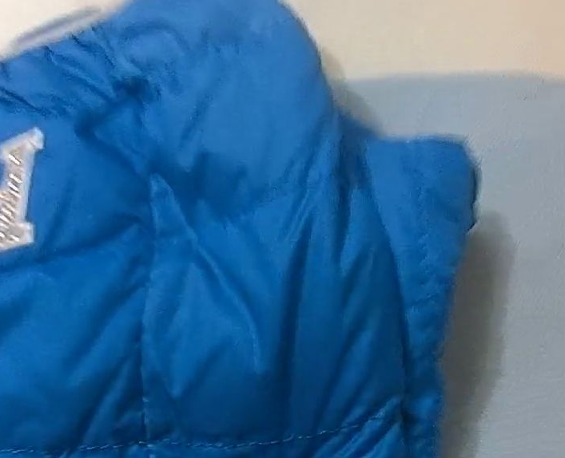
| measured depth of point (413, 191) (inches) | 5.7 |
| measured depth of point (528, 246) (inches) | 6.7 |
| measured depth of point (213, 283) (inches) | 5.3 |
| measured depth of point (193, 144) (inches) | 6.0 |
| measured depth of point (370, 299) (inches) | 5.1 |
| measured depth of point (332, 230) (inches) | 5.2 |
| depth reading for point (26, 449) (inches) | 5.1 |
